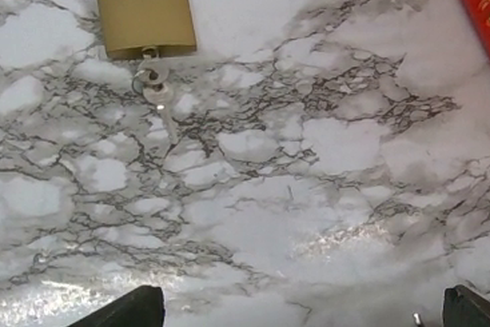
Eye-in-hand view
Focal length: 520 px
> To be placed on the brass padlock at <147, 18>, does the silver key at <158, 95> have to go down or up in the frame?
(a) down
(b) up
b
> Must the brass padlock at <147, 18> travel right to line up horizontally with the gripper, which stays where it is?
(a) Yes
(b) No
a
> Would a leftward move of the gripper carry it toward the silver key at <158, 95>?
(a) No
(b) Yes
b
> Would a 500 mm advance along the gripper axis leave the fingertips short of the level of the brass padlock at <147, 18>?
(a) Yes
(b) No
b
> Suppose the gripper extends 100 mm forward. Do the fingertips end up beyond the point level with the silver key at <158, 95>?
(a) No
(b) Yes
a
